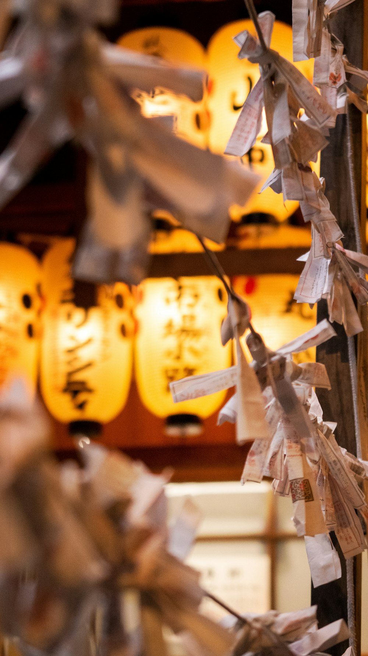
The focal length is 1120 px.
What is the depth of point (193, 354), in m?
2.688
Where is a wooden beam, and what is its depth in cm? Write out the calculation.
Pixel: (229, 262)
Endpoints: (149, 267), (302, 262)
Size in the image = sqrt((302 - 149)^2 + (267 - 262)^2) = 153 px
True size ≈ 36.3 cm
Distance = focal length * true size / size in the image = 1120 * 36.3 / 153 = 265.7 cm
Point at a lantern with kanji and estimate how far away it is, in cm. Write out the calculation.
Pixel: (233, 100)
Endpoints: (235, 21), (258, 210)
Size in the image = sqrt((258 - 235)^2 + (210 - 21)^2) = 190 px
True size ≈ 45.9 cm
Distance = focal length * true size / size in the image = 1120 * 45.9 / 190 = 270.6 cm
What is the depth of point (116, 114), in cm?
114.6
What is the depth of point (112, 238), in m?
1.137
